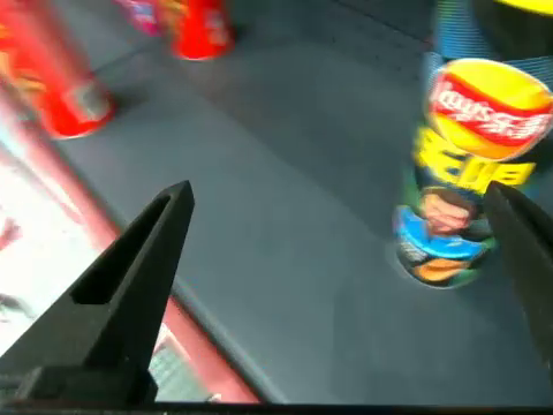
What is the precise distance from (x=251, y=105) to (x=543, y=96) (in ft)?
0.968

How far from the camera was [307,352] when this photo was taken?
24.3cm

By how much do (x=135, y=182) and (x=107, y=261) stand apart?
0.262m

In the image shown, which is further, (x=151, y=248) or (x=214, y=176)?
(x=214, y=176)

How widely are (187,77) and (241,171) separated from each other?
0.488 feet

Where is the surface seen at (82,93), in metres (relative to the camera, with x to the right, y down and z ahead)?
(-0.172, -0.101, 0.352)

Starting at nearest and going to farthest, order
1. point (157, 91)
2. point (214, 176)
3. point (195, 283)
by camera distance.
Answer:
1. point (195, 283)
2. point (214, 176)
3. point (157, 91)

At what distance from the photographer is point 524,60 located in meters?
0.110

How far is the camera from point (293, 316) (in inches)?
10.13

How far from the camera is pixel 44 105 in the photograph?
336mm

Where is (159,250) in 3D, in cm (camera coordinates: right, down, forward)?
(-3.0, 1.1, 10.1)

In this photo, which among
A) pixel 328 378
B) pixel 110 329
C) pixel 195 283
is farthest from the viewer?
pixel 195 283

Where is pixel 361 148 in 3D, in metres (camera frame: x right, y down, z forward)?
(0.077, -0.053, 0.337)

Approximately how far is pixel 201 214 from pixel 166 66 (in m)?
0.210

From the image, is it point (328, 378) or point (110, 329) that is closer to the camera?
point (110, 329)

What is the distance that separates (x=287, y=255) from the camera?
28.4 centimetres

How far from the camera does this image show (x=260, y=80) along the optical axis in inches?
15.86

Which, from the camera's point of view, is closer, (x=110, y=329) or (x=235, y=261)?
(x=110, y=329)

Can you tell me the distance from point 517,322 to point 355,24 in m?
0.343

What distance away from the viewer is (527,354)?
0.226 meters

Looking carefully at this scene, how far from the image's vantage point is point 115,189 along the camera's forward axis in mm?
334

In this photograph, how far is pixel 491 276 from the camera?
0.839 feet

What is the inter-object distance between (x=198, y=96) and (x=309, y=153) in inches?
5.53
